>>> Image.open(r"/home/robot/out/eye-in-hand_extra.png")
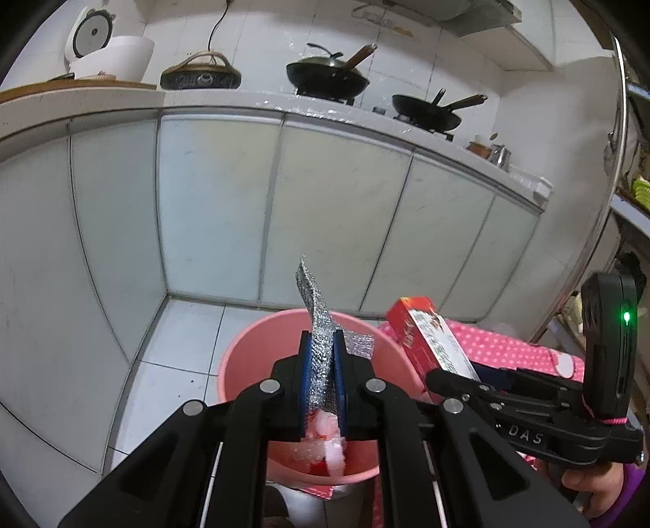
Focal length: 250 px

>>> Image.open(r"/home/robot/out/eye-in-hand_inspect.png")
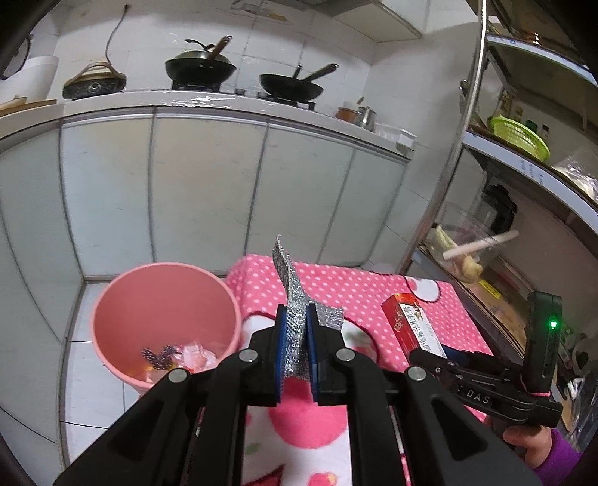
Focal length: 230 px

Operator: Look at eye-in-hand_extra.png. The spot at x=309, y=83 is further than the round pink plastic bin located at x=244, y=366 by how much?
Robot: approximately 413 millimetres
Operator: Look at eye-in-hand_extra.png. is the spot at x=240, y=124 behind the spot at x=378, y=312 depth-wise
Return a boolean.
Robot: false
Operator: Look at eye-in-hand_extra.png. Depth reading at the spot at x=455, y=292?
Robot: approximately 1011 millimetres
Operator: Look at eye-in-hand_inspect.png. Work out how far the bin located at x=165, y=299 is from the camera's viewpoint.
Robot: approximately 355 millimetres
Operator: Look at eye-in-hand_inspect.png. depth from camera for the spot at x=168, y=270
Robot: approximately 342 millimetres
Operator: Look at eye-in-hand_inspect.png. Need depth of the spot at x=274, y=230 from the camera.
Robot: approximately 976 millimetres
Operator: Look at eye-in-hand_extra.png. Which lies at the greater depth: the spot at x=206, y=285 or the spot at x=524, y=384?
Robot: the spot at x=206, y=285
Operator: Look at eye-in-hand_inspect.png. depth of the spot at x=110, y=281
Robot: approximately 758 millimetres
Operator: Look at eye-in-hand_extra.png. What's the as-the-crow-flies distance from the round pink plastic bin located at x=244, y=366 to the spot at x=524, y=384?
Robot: approximately 288 millimetres
